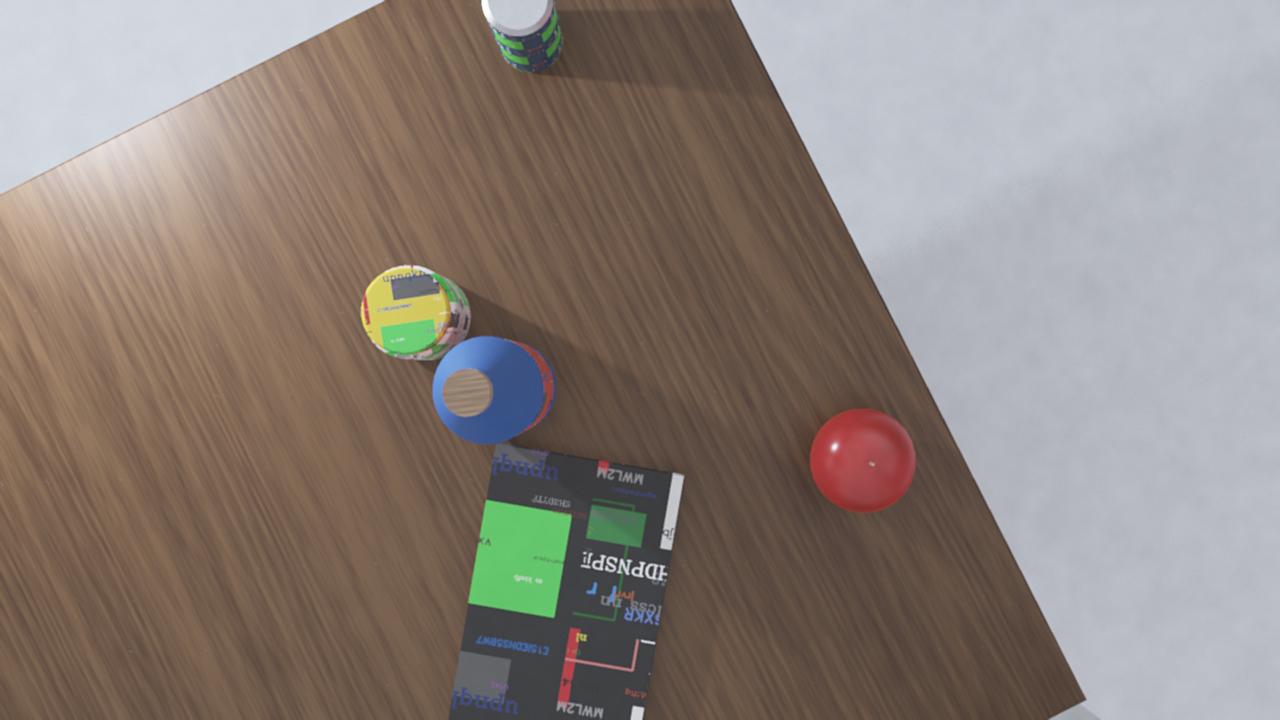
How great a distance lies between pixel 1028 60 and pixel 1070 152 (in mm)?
144

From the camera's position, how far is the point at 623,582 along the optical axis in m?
1.142

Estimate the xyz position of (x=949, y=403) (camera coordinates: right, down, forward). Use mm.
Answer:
(438, 62, 1965)

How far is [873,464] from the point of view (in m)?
1.074

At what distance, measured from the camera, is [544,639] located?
1.141 meters

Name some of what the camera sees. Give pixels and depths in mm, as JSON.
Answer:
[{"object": "jar", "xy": [415, 313], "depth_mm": 1045}, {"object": "bottle", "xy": [493, 389], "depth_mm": 887}]

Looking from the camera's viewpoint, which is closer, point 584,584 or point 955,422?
point 584,584

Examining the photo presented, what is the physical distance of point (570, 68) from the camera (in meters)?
1.165

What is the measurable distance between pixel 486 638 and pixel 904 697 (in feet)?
1.156

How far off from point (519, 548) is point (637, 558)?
0.320ft

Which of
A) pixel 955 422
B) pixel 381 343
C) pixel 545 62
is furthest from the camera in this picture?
pixel 955 422

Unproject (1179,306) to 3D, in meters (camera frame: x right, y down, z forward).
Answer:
(0.765, -0.076, 1.966)

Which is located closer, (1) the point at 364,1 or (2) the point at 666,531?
(2) the point at 666,531

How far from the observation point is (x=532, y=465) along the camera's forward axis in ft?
3.749

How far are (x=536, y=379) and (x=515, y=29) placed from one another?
267 mm

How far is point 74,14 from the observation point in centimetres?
196.9

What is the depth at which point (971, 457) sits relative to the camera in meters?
1.964

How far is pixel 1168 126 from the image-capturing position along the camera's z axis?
196.8 centimetres
